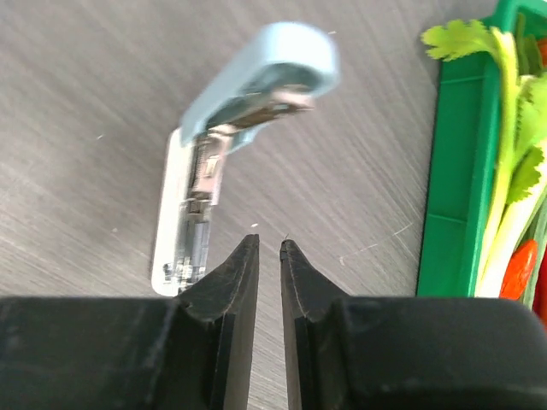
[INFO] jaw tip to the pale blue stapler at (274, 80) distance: 0.07 m.
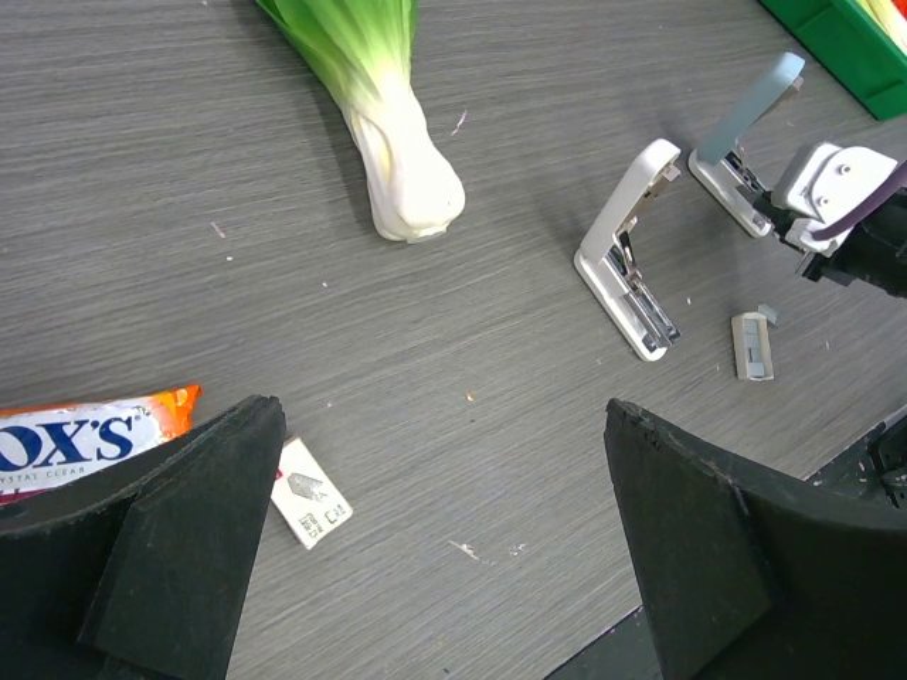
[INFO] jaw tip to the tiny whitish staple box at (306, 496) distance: 0.18 m.
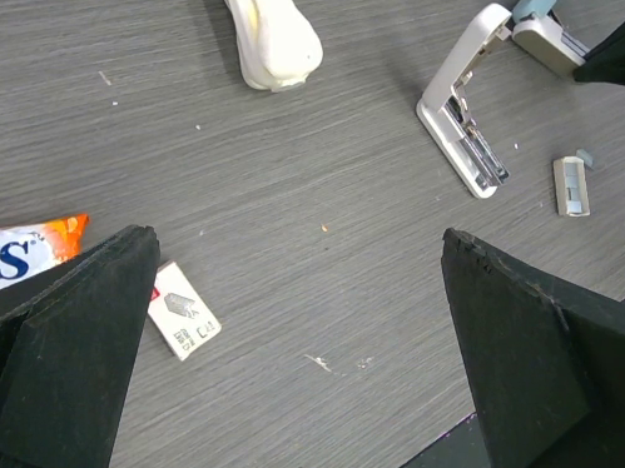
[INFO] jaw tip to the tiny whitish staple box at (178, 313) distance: 0.18 m.
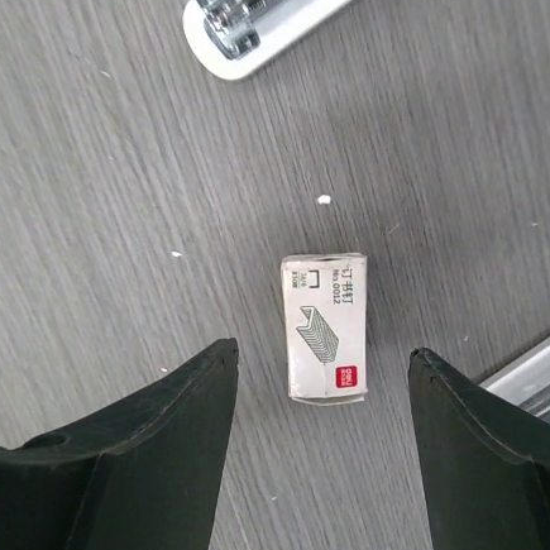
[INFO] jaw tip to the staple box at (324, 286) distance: 0.04 m.
